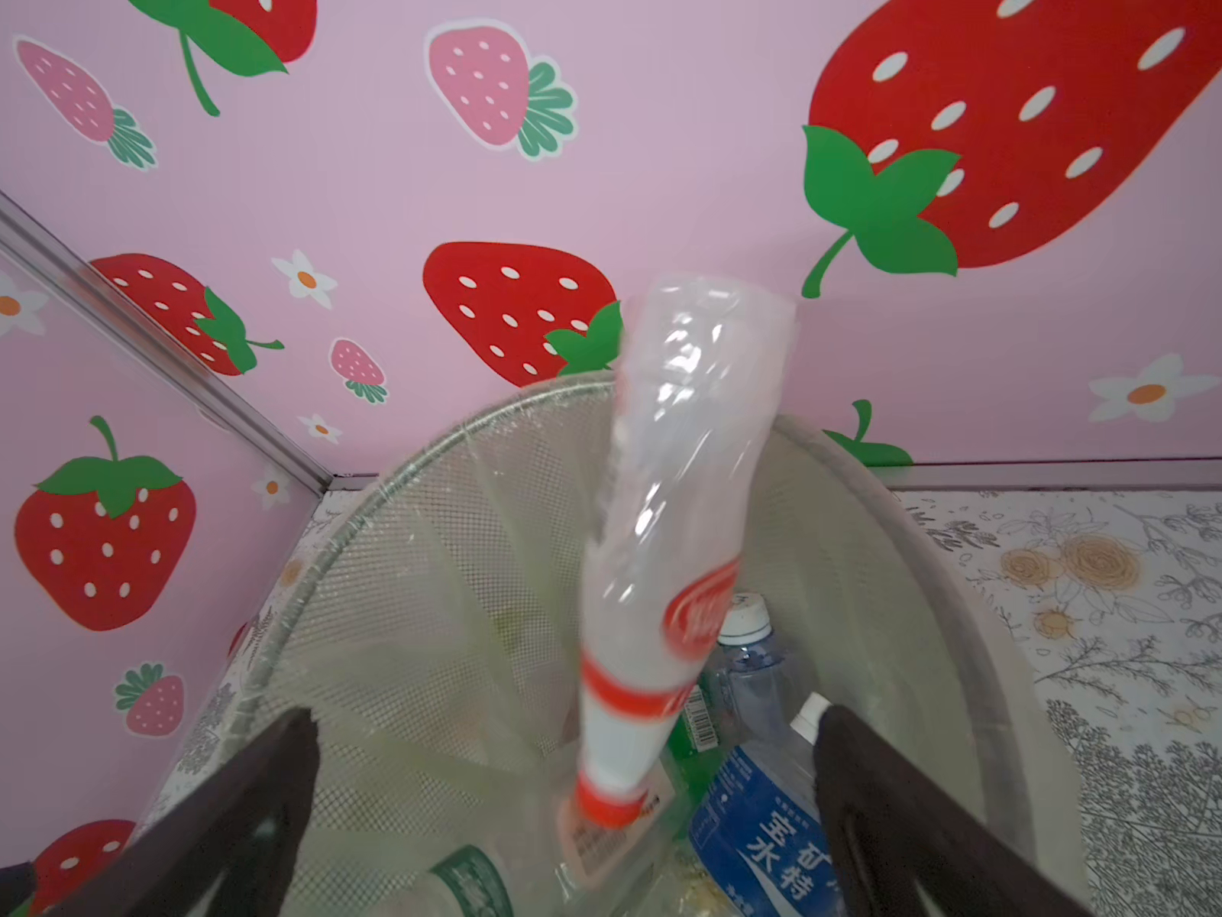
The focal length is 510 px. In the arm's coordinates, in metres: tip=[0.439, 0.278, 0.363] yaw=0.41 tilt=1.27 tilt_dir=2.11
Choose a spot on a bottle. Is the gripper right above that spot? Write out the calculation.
Bottle: at (754, 832)
Where the gripper would land: (730, 877)
Gap right in the image ≈ 0.014 m
Gap up in the image ≈ 0.014 m
Image right, in the arm's axes = (cos(yaw), sin(yaw)) = (cos(0.41), sin(0.41)) = (0.917, 0.399)
Image up, in the arm's axes = (-sin(yaw), cos(yaw)) = (-0.399, 0.917)
Move = gap right × image right + gap up × image up = 0.014 × (0.917, 0.399) + 0.014 × (-0.399, 0.917) = (0.007, 0.018) m
New position = tip + move = (0.439, 0.278) + (0.007, 0.018) = (0.446, 0.296) m
Distance to move = √(0.007² + 0.018²) = 0.019 m
Lined up (within 0.02 m)? 0.019 < 0.02, so yes
